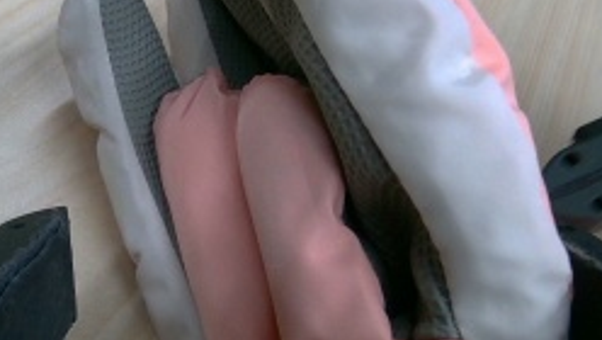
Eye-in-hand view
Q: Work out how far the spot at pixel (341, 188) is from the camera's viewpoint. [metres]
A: 0.087
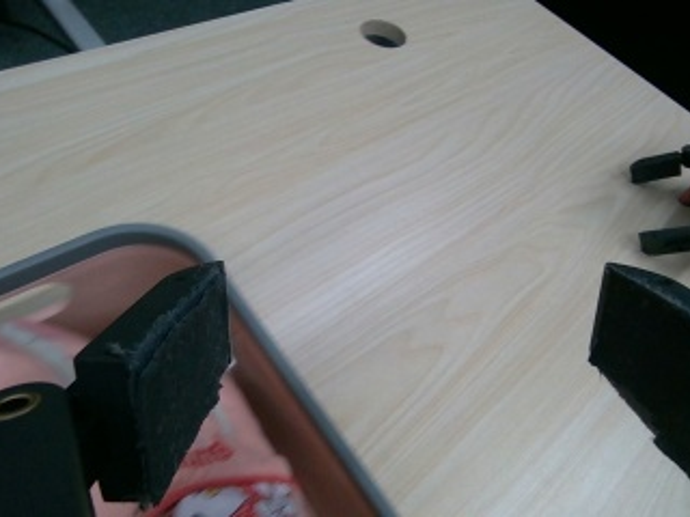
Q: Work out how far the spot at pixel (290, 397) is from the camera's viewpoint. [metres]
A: 0.192
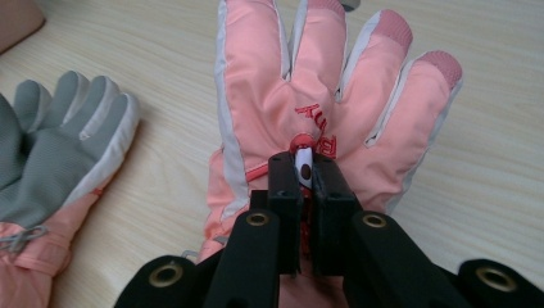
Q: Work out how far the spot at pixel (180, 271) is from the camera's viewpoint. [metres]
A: 0.055
